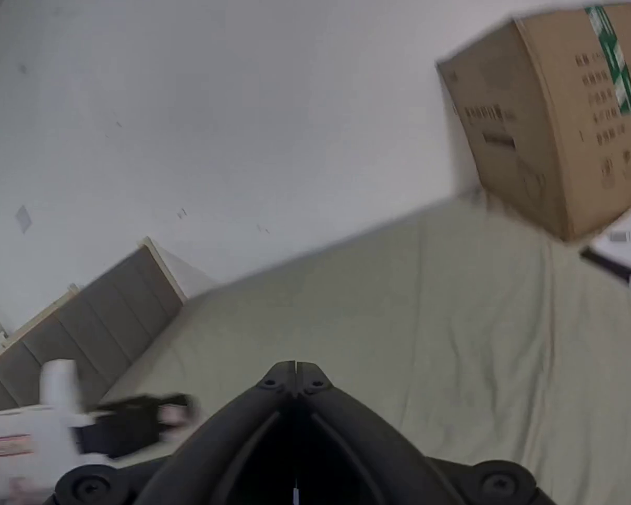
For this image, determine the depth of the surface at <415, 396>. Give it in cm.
approx. 43.6 cm
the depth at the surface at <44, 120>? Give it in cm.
approx. 114.5 cm
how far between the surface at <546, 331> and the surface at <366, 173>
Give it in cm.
approx. 87.4 cm
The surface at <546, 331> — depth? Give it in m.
approx. 0.399 m
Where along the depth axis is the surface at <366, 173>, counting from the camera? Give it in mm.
approx. 1127 mm
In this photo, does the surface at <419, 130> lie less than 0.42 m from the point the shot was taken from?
nope
